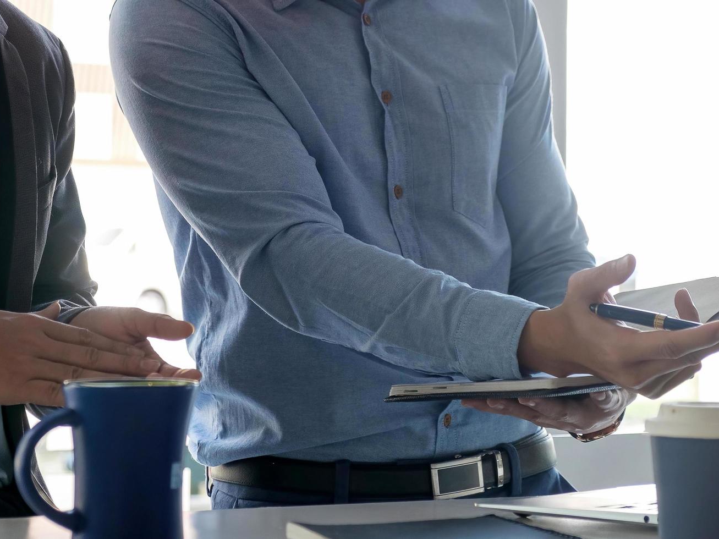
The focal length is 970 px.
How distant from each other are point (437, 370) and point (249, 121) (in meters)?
0.43

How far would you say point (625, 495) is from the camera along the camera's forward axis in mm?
1082

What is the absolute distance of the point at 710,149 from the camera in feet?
8.72

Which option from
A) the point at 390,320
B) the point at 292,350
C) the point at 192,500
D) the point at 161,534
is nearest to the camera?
the point at 161,534

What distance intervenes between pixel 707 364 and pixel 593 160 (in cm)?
67

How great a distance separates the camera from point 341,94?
145 centimetres

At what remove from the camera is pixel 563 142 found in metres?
2.45

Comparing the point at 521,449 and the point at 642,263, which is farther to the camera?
the point at 642,263

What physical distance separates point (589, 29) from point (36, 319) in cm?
188

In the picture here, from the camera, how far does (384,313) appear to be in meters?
1.16

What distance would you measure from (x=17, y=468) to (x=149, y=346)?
1.50ft

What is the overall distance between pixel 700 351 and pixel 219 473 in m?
0.74

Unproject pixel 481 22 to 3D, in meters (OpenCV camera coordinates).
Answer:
(0.20, -0.41, 1.62)

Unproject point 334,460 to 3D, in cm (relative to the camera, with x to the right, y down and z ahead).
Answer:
(-3, 26, 133)

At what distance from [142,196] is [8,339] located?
1.20 m

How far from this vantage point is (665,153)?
2603 millimetres

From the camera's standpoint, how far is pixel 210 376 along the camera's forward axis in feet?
4.70

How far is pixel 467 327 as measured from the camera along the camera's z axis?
1093 millimetres

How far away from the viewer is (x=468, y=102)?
1.55 m

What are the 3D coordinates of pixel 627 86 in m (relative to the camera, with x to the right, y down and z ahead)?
(0.70, -0.48, 2.56)

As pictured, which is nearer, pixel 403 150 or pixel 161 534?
pixel 161 534

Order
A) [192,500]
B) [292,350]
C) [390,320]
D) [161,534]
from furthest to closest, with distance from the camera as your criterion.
[192,500]
[292,350]
[390,320]
[161,534]

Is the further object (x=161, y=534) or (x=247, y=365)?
(x=247, y=365)
